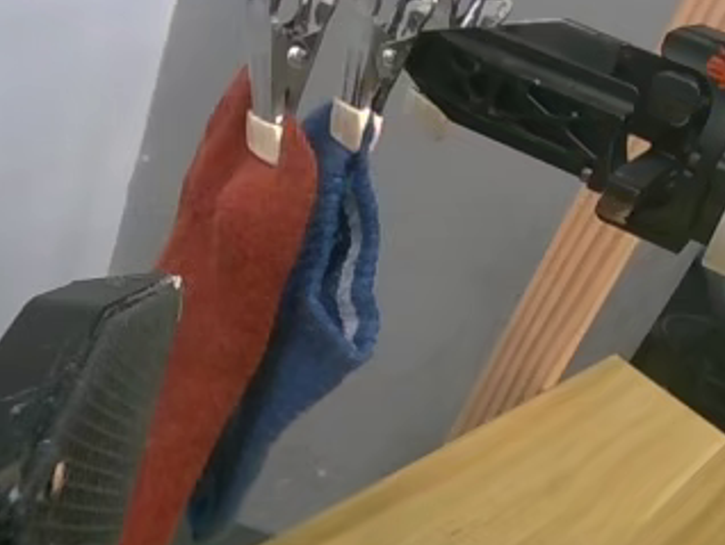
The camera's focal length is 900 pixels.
Between point (614, 158) and point (96, 334), the one that comes first in depth is point (96, 334).
As the crow flies, point (12, 509) to point (96, 334) is 2.0 centimeters.
Between point (37, 350) and point (639, 85), the lens is nearest to point (37, 350).
Point (698, 90) is farther from the camera than point (12, 509) by 17.2 centimeters.
In this image, the depth of point (110, 283) is roughly 9.5 centimeters.
